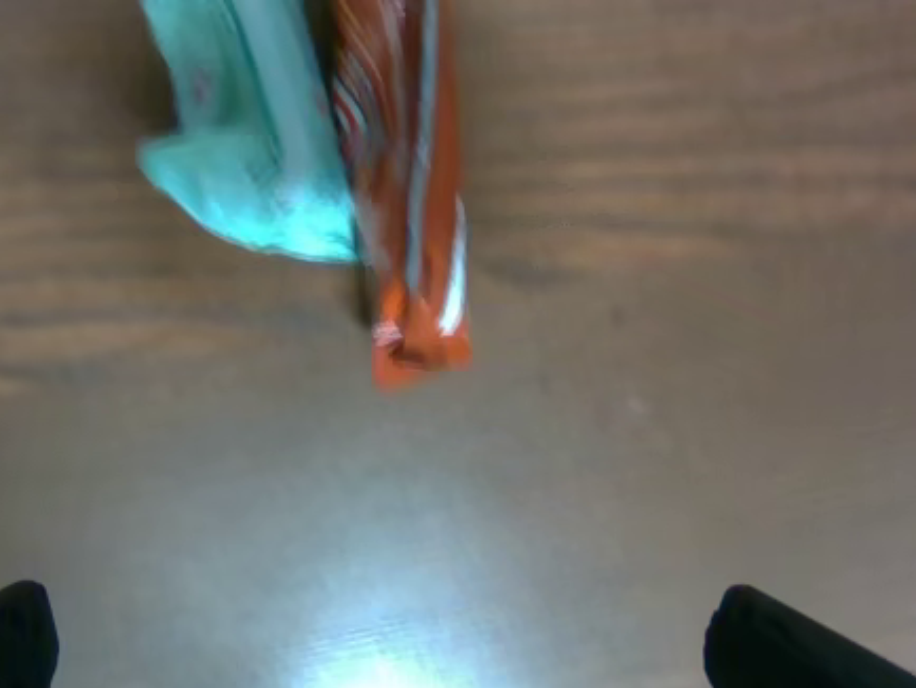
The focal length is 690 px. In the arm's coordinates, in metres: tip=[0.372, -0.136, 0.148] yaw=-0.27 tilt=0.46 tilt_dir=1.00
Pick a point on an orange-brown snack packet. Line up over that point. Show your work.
Orange-brown snack packet: at (397, 66)
Spot straight below the gripper: (310, 467)
Error right in the picture ≈ 0.024 m
Error up in the picture ≈ 0.131 m
Picture right, in the arm's axes = (cos(yaw), sin(yaw)) = (cos(-0.27), sin(-0.27)) = (0.964, -0.267)
Picture up, in the arm's axes = (-sin(yaw), cos(yaw)) = (0.267, 0.964)
Move = error right × picture right + error up × picture up = 0.024 × (0.964, -0.267) + 0.131 × (0.267, 0.964) = (0.058, 0.120) m
Goal = tip + move = (0.372, -0.136) + (0.058, 0.120) = (0.430, -0.016) m
Distance to move = √(0.058² + 0.120²) = 0.133 m
Already lined up (within 0.02 m)? 0.133 ≥ 0.02, so no
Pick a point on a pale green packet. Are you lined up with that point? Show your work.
Pale green packet: at (247, 167)
Spot straight below the gripper: (310, 467)
Error right in the picture ≈ -0.022 m
Error up in the picture ≈ 0.094 m
Picture right, in the arm's axes = (cos(yaw), sin(yaw)) = (cos(-0.27), sin(-0.27)) = (0.964, -0.267)
Picture up, in the arm's axes = (-sin(yaw), cos(yaw)) = (0.267, 0.964)
Move = error right × picture right + error up × picture up = -0.022 × (0.964, -0.267) + 0.094 × (0.267, 0.964) = (0.004, 0.096) m
Goal = tip + move = (0.372, -0.136) + (0.004, 0.096) = (0.376, -0.040) m
Distance to move = √(0.004² + 0.096²) = 0.096 m
Lined up (within 0.02 m)? 0.096 ≥ 0.02, so no
